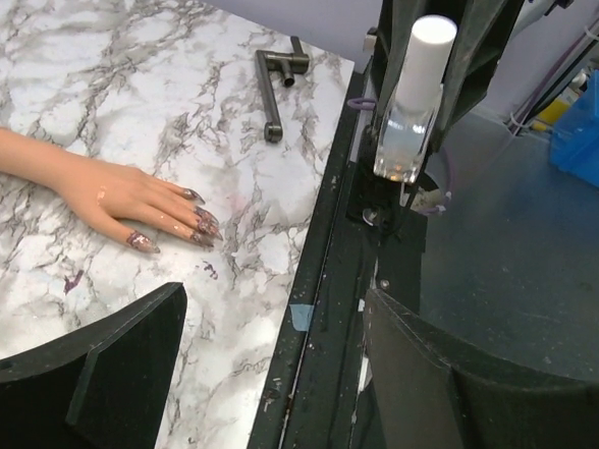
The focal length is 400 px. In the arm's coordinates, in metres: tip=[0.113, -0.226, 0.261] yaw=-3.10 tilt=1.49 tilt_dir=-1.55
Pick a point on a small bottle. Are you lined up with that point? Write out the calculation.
Small bottle: pixel (415, 102)
Where the gripper would land if it went straight down: (213, 430)
Gap right in the picture ≈ 0.046 m
Gap up in the picture ≈ 0.066 m
Picture right, in the arm's axes = (cos(yaw), sin(yaw)) = (cos(-3.10), sin(-3.10)) = (-0.999, -0.042)
Picture up, in the arm's axes = (-sin(yaw), cos(yaw)) = (0.042, -0.999)
Move = gap right · picture right + gap up · picture up = 0.046 · (-0.999, -0.042) + 0.066 · (0.042, -0.999) = (-0.043, -0.068) m
Target = tip + move = (0.113, -0.226) + (-0.043, -0.068) = (0.070, -0.294) m
Distance to move = √((-0.043)² + (-0.068)²) = 0.080 m
Lined up (within 0.02 m)? 0.080 ≥ 0.02, so no
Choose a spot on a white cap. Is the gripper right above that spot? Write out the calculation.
White cap: pixel (433, 35)
Where the gripper would land if it went straight down: (213, 430)
Gap right in the picture ≈ 0.040 m
Gap up in the picture ≈ 0.067 m
Picture right, in the arm's axes = (cos(yaw), sin(yaw)) = (cos(-3.10), sin(-3.10)) = (-0.999, -0.042)
Picture up, in the arm's axes = (-sin(yaw), cos(yaw)) = (0.042, -0.999)
Move = gap right · picture right + gap up · picture up = 0.040 · (-0.999, -0.042) + 0.067 · (0.042, -0.999) = (-0.037, -0.069) m
Target = tip + move = (0.113, -0.226) + (-0.037, -0.069) = (0.076, -0.295) m
Distance to move = √((-0.037)² + (-0.069)²) = 0.078 m
Lined up (within 0.02 m)? 0.078 ≥ 0.02, so no
